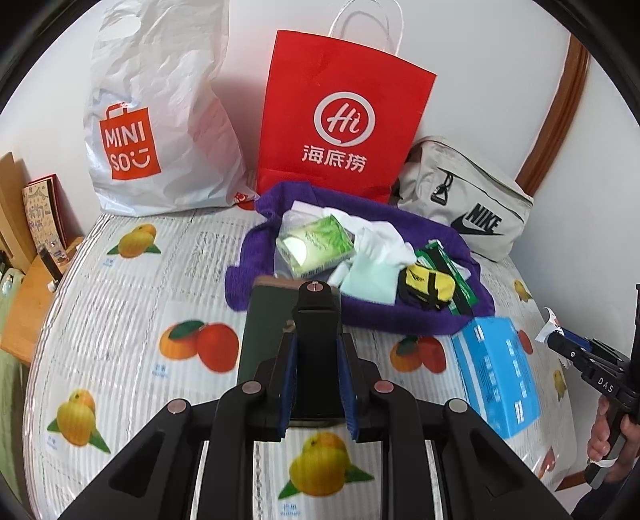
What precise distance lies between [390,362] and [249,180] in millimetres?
347

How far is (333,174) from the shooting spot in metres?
0.361

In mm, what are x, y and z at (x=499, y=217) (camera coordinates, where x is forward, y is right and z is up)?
(388, 375, 125)

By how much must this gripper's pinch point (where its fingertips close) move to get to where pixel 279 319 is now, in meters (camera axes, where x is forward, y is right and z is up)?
(0.057, -0.028, 0.003)

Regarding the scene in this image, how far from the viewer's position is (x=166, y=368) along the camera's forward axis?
0.192 meters

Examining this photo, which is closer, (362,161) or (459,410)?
(459,410)

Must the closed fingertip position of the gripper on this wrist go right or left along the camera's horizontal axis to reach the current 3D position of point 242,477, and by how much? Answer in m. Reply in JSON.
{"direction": "left", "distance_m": 0.017}

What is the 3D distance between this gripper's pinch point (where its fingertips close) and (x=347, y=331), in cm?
14.3

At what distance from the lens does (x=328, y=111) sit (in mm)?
281

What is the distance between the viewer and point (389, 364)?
25.2 cm

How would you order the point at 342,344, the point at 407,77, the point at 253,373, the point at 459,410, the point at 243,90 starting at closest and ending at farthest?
the point at 459,410 < the point at 342,344 < the point at 253,373 < the point at 407,77 < the point at 243,90

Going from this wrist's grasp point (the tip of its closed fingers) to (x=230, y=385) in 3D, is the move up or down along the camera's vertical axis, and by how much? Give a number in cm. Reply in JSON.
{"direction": "down", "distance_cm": 6.4}

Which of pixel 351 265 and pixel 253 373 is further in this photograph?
pixel 351 265

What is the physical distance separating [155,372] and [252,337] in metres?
0.116

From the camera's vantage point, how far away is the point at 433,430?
0.064m

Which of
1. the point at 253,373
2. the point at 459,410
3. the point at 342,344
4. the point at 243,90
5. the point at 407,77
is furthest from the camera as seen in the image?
the point at 243,90

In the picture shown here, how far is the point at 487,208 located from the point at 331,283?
14.25 inches

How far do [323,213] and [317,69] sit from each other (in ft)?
0.673

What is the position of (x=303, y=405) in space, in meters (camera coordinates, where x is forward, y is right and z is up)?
(0.110, -0.006, -0.063)

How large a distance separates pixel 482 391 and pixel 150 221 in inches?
19.56

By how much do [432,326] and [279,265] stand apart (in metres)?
0.197

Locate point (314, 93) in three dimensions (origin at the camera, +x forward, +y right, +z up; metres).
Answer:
(0.259, -0.002, 0.245)

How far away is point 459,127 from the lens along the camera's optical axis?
0.411m

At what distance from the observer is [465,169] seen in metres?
0.363

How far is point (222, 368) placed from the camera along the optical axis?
8.23 inches

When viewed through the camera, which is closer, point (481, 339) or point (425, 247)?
point (481, 339)

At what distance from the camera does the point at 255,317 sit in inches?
7.29
